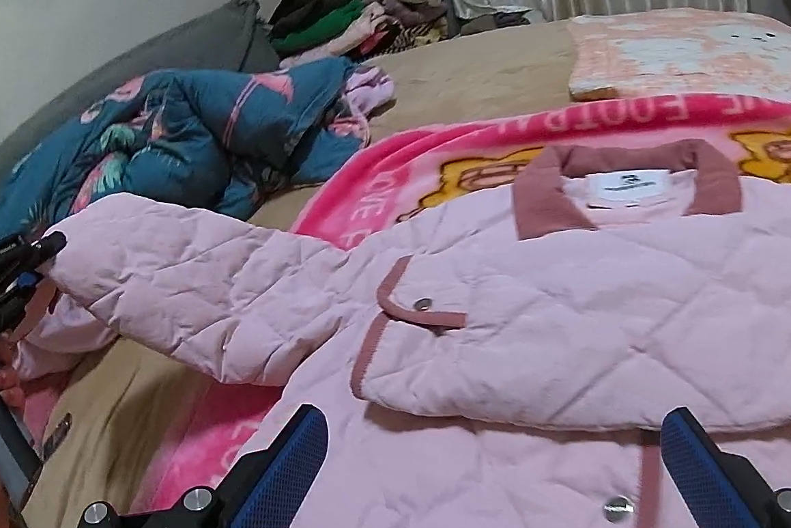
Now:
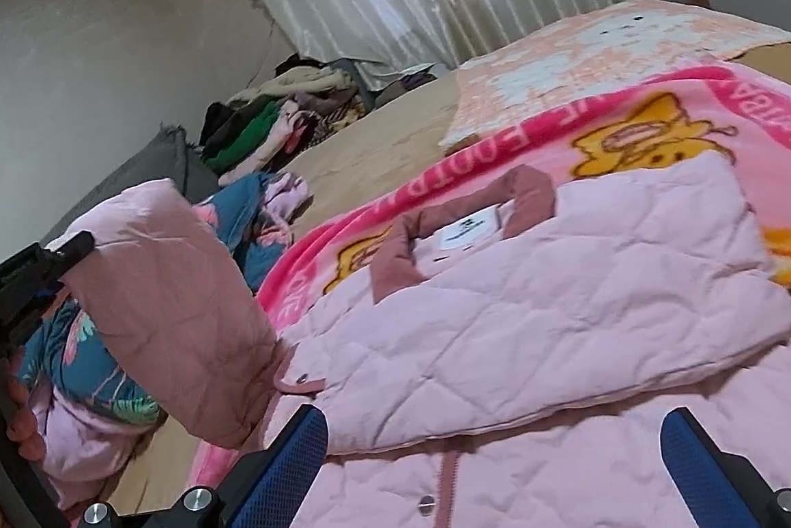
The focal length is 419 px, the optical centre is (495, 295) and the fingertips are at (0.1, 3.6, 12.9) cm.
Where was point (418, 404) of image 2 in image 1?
[628, 382]
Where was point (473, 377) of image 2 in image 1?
[707, 364]
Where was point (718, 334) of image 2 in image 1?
out of view
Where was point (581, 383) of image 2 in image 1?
out of view
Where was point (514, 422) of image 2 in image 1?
[749, 426]
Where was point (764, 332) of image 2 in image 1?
out of view
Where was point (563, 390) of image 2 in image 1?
out of view
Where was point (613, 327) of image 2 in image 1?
out of view
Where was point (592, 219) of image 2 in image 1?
out of view
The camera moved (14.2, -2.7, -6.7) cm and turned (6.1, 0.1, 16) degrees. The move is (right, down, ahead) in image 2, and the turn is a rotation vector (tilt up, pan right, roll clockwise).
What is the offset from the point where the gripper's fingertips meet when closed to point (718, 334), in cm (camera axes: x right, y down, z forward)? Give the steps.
In image 1: out of view, so can't triangulate
Depth ≈ 21.9 cm
Right of the camera ≈ 13.1 cm
Down from the camera ≈ 2.3 cm
Offset = (right, down, depth) - fingertips = (13.1, 2.3, 21.9) - (0.1, 3.6, 12.9) = (13.0, -1.3, 9.0) cm
Between the fingers? no
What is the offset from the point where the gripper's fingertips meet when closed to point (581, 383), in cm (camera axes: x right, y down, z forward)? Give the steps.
In image 1: out of view, so can't triangulate
Depth ≈ 24.0 cm
Right of the camera ≈ 5.1 cm
Down from the camera ≈ 5.2 cm
Offset = (right, down, depth) - fingertips = (5.1, 5.2, 24.0) - (0.1, 3.6, 12.9) = (5.0, 1.6, 11.1) cm
Between the fingers? no
